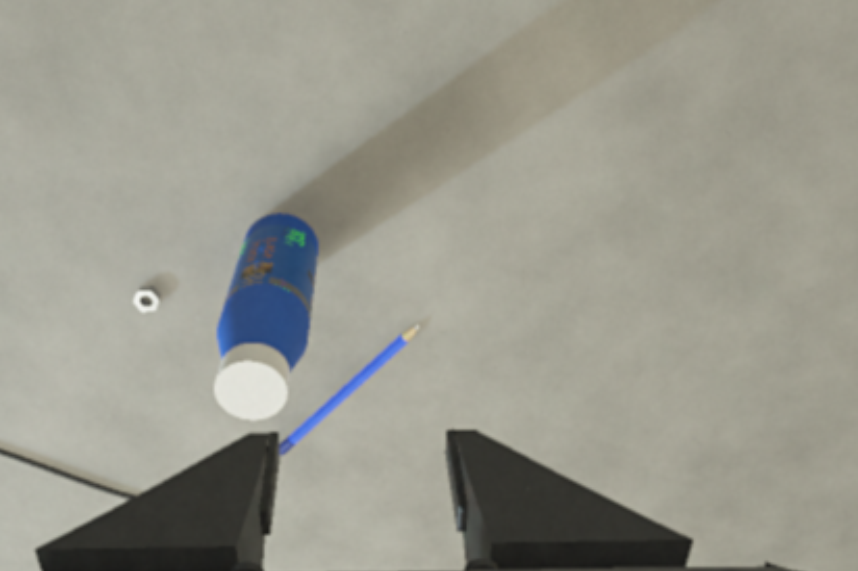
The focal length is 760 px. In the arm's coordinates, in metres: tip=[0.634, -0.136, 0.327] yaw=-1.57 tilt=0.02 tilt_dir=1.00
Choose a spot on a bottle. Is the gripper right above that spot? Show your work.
Bottle: pixel (267, 315)
Going straight down, the gripper lands at: (364, 97)
Gap right in the picture: about -0.043 m
Gap up in the picture: about -0.068 m
Picture right, in the arm's axes = (cos(yaw), sin(yaw)) = (cos(-1.57), sin(-1.57)) = (0.001, -1.000)
Picture up, in the arm's axes = (-sin(yaw), cos(yaw)) = (1.000, 0.001)
Move = gap right * picture right + gap up * picture up = -0.043 * (0.001, -1.000) + (-0.068) * (1.000, 0.001) = (-0.068, 0.043) m
Target = tip + move = (0.634, -0.136) + (-0.068, 0.043) = (0.566, -0.093) m
Distance to move = sqrt((-0.068)^2 + 0.043^2) = 0.080 m
Lined up (within 0.02 m)? 0.080 >= 0.02, so no
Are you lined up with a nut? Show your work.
Nut: pixel (146, 292)
Going straight down, the gripper lands at: (364, 97)
Gap right in the picture: about -0.127 m
Gap up in the picture: about -0.111 m
Picture right, in the arm's axes = (cos(yaw), sin(yaw)) = (cos(-1.57), sin(-1.57)) = (0.001, -1.000)
Picture up, in the arm's axes = (-sin(yaw), cos(yaw)) = (1.000, 0.001)
Move = gap right * picture right + gap up * picture up = -0.127 * (0.001, -1.000) + (-0.111) * (1.000, 0.001) = (-0.111, 0.127) m
Target = tip + move = (0.634, -0.136) + (-0.111, 0.127) = (0.523, -0.009) m
Distance to move = sqrt((-0.111)^2 + 0.127^2) = 0.169 m
Lined up (within 0.02 m)? 0.169 >= 0.02, so no
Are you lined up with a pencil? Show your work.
Pencil: pixel (346, 390)
Going straight down, the gripper lands at: (364, 97)
Gap right in the picture: about -0.013 m
Gap up in the picture: about -0.182 m
Picture right, in the arm's axes = (cos(yaw), sin(yaw)) = (cos(-1.57), sin(-1.57)) = (0.001, -1.000)
Picture up, in the arm's axes = (-sin(yaw), cos(yaw)) = (1.000, 0.001)
Move = gap right * picture right + gap up * picture up = -0.013 * (0.001, -1.000) + (-0.182) * (1.000, 0.001) = (-0.182, 0.013) m
Target = tip + move = (0.634, -0.136) + (-0.182, 0.013) = (0.452, -0.123) m
Distance to move = sqrt((-0.182)^2 + 0.013^2) = 0.182 m
Lined up (within 0.02 m)? 0.182 >= 0.02, so no
